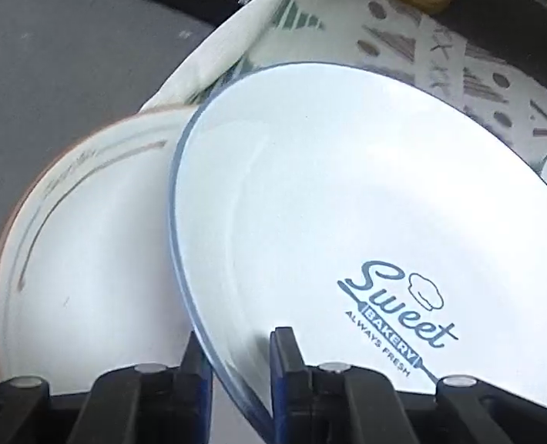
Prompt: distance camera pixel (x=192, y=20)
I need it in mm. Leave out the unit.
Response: 322

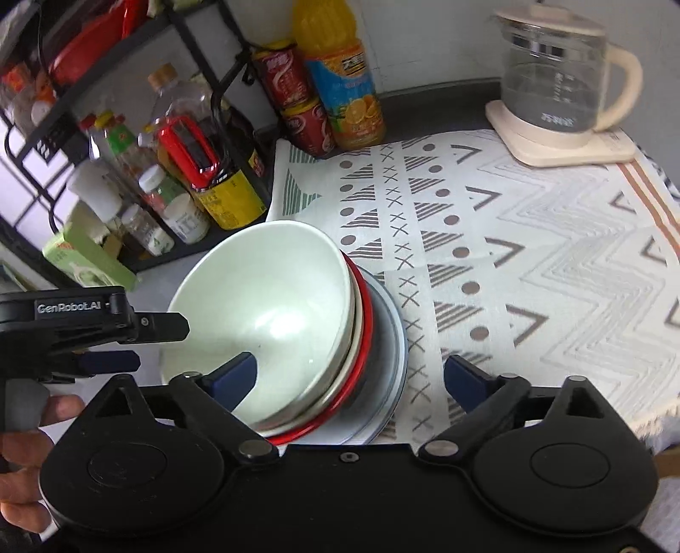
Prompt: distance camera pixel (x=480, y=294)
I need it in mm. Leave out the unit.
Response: 274

